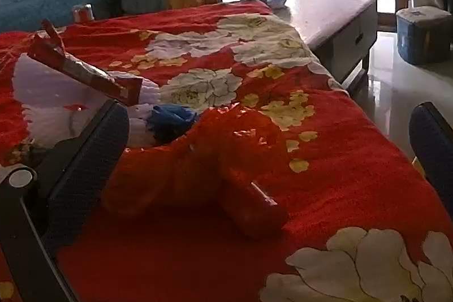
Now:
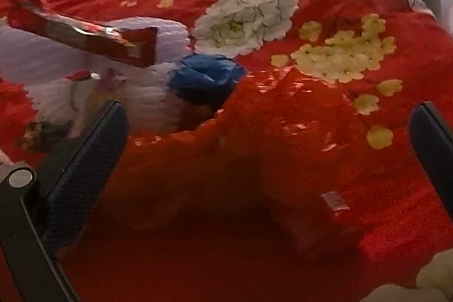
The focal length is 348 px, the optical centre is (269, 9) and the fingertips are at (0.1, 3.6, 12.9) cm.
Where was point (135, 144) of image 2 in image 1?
[125, 151]
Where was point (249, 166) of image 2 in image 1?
[210, 161]
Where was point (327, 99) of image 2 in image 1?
[260, 121]
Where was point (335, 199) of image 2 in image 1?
[266, 195]
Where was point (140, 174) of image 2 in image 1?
[128, 174]
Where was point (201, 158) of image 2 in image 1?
[175, 160]
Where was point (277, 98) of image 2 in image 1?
[232, 117]
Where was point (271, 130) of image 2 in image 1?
[226, 135]
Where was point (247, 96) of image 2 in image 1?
[210, 117]
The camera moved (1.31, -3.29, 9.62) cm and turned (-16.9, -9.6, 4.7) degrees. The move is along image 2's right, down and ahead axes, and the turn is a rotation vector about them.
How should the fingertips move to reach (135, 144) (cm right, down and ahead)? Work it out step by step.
Match in image 1: (125, 151)
Lens distortion: too large to triangulate
Depth by eye ~ 16.7 cm
Right of the camera ~ -7.2 cm
Down from the camera ~ 7.3 cm
From the fingertips = (right, down, depth) - fingertips = (-7.2, 7.3, 16.7) - (0.1, 3.6, 12.9) = (-7.3, 3.7, 3.8) cm
Between the fingers? no
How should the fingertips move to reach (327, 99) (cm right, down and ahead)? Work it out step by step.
Match in image 1: (260, 121)
Lens distortion: small
With the camera's turn undone = (260, 121) rotated by (16.9, 9.6, -4.7) degrees = (323, 13)
Disparity in y = 13 - 99 = -86 px
Pixels from centre = 13 - 9 = 4 px
Depth = (focal length * move down - pixels from centre * move ahead) / disparity = (348 * (-3.29) - 4 * 9.62) / (-86) = (-1144.92 - 38.48) / (-86) = -1183.4 / (-86) = 13.8 cm
Right of the camera ~ 2.4 cm
Down from the camera ~ 3.7 cm
From the fingertips = (right, down, depth) - fingertips = (2.4, 3.7, 13.8) - (0.1, 3.6, 12.9) = (2.3, 0.1, 0.9) cm
Between the fingers? maybe
